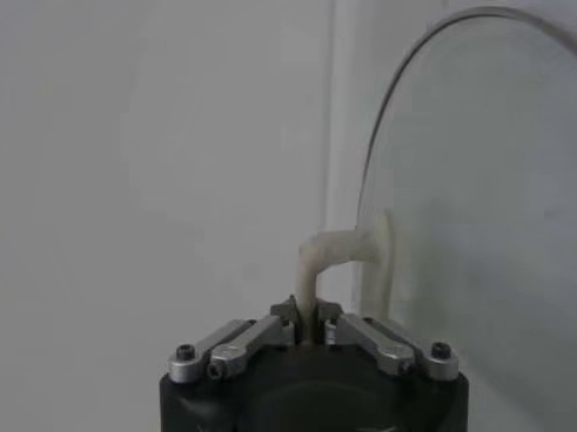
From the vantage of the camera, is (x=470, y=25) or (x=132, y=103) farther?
(x=132, y=103)

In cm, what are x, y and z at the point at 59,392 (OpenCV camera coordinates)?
(-30.2, 23.3, 49.9)

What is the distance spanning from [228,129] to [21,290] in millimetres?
332

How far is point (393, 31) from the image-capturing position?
308 mm

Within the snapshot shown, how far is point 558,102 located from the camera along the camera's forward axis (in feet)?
0.489

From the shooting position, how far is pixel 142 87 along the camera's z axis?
1.578ft

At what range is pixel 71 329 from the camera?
1.629 ft

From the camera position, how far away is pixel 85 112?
47.1 cm

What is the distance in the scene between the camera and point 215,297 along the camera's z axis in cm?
54.0

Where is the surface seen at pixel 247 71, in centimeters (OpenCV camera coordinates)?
(-5.4, -18.8, 50.2)

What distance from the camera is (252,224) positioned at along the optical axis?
0.536m

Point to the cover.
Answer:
(515,200)

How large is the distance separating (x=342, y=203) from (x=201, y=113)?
0.217 metres

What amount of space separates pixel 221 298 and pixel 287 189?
0.179 m

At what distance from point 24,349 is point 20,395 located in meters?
0.061

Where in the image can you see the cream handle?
(346, 254)

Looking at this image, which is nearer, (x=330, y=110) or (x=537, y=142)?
(x=537, y=142)

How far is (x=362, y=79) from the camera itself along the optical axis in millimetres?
383

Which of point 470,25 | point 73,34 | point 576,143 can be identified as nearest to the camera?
point 576,143
